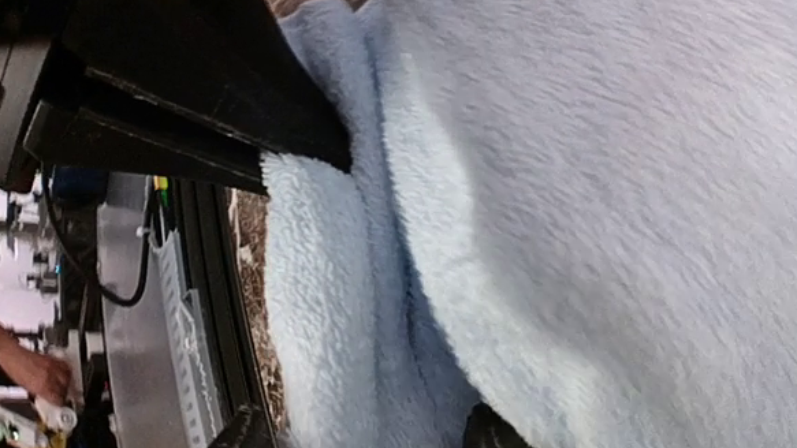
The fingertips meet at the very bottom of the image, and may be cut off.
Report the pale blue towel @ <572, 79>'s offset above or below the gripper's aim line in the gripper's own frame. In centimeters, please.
The up/down move of the end effector in its own frame that lines it up with the pale blue towel @ <572, 79> is 7.3cm up.

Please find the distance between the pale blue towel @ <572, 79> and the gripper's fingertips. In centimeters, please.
The distance from the fingertips to the pale blue towel @ <572, 79> is 8.2cm.

